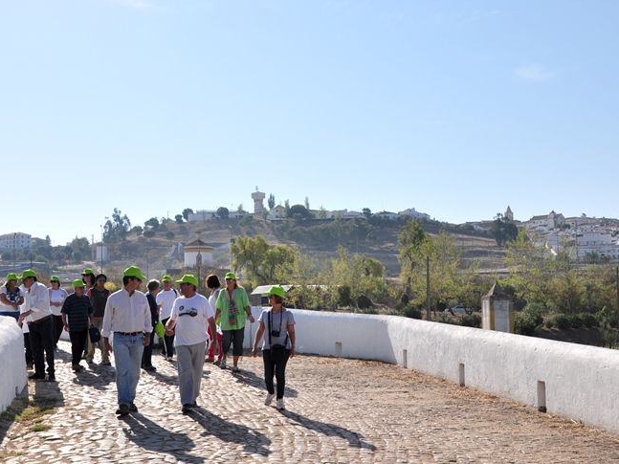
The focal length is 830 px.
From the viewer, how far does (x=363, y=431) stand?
356 inches

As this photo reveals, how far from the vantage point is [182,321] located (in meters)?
10.2

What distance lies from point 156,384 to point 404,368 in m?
5.54

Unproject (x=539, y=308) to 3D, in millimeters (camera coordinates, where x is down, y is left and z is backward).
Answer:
(5309, -15903, -57835)

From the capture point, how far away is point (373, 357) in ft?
59.1

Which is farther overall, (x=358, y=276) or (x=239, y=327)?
(x=358, y=276)

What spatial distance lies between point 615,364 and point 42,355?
8525 millimetres

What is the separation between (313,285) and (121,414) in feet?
203

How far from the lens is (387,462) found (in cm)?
750

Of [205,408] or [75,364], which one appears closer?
[205,408]

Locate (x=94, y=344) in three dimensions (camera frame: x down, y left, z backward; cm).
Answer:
(211, 403, -1542)

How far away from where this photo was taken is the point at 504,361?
475 inches

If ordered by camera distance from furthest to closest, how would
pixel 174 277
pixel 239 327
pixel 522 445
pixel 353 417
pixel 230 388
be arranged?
1. pixel 174 277
2. pixel 239 327
3. pixel 230 388
4. pixel 353 417
5. pixel 522 445

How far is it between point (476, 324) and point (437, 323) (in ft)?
125

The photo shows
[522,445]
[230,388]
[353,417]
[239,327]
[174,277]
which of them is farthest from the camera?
[174,277]

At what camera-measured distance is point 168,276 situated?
51.7 ft

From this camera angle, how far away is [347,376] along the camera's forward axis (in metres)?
14.9

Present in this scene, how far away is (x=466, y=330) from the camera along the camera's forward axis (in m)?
13.7

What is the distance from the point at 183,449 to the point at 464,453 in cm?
270

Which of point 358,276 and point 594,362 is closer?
point 594,362

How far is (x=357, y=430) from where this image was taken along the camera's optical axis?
358 inches

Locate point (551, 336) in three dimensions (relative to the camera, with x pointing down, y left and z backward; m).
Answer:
(6.24, -14.47, -49.91)

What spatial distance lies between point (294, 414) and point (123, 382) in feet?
6.85
